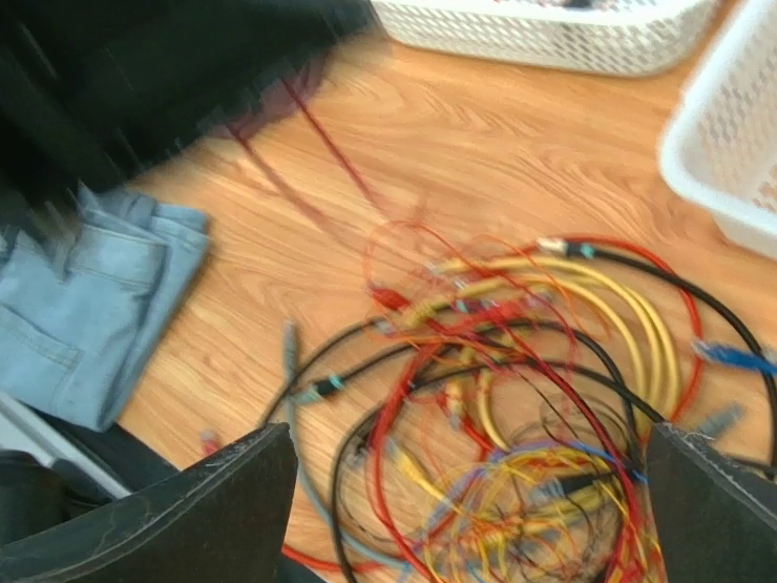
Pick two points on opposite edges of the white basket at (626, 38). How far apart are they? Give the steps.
True span ≈ 27.8 cm
Opposite edges: (387, 33), (704, 33)
Apparent span = 704 − 387 = 317 px
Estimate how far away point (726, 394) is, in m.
0.449
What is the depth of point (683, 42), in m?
0.519
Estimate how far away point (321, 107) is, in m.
0.653
